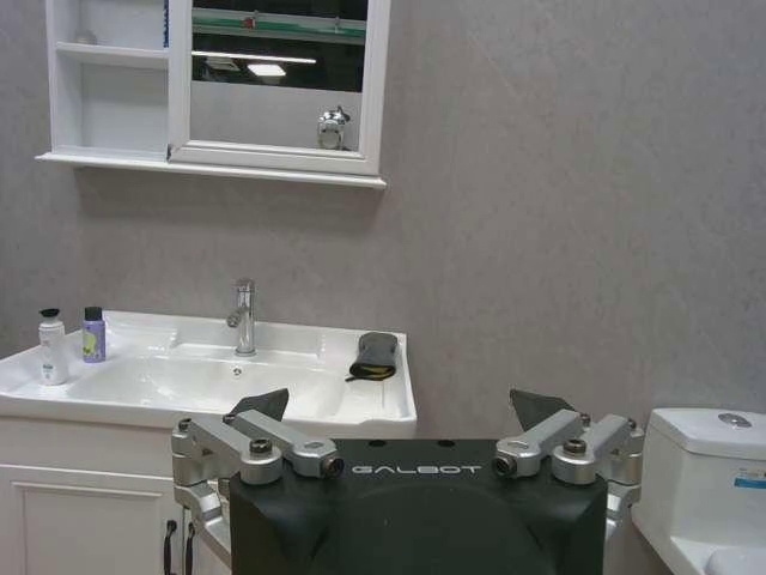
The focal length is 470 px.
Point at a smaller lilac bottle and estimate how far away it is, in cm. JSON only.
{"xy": [95, 337], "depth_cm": 98.4}
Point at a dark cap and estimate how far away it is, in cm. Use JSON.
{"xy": [49, 313], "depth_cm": 83.5}
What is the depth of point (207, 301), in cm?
117.0
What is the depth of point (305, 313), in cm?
116.7
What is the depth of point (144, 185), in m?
1.123
